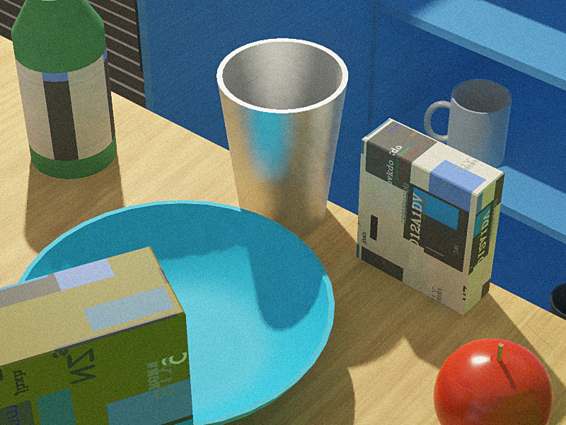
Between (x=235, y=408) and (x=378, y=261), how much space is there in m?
0.144

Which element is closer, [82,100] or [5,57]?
[82,100]

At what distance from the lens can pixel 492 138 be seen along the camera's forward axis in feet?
6.273

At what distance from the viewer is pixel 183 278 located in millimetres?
764

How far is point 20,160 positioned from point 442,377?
343 mm

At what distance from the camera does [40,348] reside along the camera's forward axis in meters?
0.472

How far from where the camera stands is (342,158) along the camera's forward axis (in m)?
1.981

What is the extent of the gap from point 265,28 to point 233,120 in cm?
95.7

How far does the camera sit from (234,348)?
0.725 m

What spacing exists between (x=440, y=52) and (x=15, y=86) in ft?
4.030

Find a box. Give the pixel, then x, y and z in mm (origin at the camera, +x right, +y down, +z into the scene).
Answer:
[428, 214], at (80, 1, 725)

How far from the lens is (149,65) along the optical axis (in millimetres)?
1544

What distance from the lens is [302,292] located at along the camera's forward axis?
0.732 metres

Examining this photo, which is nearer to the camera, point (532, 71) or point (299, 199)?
point (299, 199)

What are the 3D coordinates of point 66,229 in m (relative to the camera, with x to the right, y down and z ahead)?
(-0.133, 0.011, 0.807)

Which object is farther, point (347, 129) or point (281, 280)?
point (347, 129)

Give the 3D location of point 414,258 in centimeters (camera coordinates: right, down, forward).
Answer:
(7.5, 2.6, 75.1)

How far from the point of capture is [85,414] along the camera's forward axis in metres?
0.497
